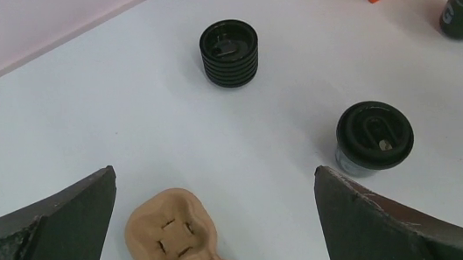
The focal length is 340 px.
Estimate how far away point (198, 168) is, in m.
0.526
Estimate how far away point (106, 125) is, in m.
0.577
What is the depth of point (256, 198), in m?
0.497
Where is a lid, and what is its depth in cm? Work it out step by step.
Pixel: (375, 133)
Edge pixels: (337, 135), (413, 135)
Span in pixels = 413 − 337 = 76 px
Real span ≈ 8.7 cm
Distance = focal length × real span ÷ span in pixels = 340 × 8.7 ÷ 76 = 38.9 cm
